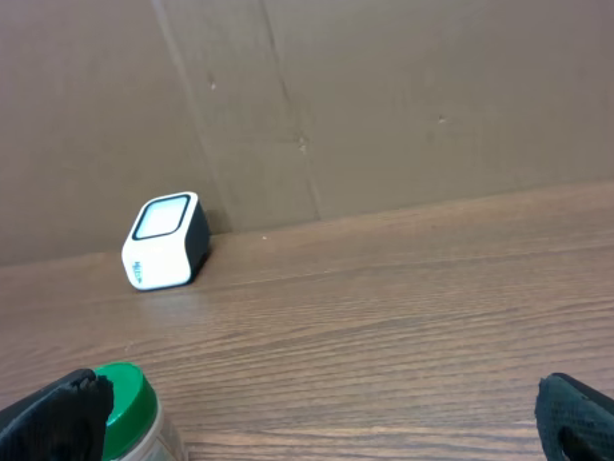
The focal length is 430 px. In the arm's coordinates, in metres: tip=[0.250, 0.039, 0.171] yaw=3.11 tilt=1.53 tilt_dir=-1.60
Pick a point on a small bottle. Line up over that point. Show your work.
Small bottle: pixel (143, 448)
Spot straight below the gripper: below the image
Gap right in the image ~ -0.143 m
Gap up in the image ~ 0.103 m
Image right, in the arm's axes = (cos(yaw), sin(yaw)) = (cos(3.11), sin(3.11)) = (-1.000, 0.032)
Image up, in the arm's axes = (-sin(yaw), cos(yaw)) = (-0.032, -1.000)
Move = gap right * image right + gap up * image up = -0.143 * (-1.000, 0.032) + 0.103 * (-0.032, -1.000) = (0.140, -0.108) m
New position = tip + move = (0.250, 0.039) + (0.140, -0.108) = (0.390, -0.069) m
Distance to move = sqrt(0.140**2 + (-0.108)**2) = 0.177 m
Lined up already (within 0.02 m)? 0.177 >= 0.02, so no
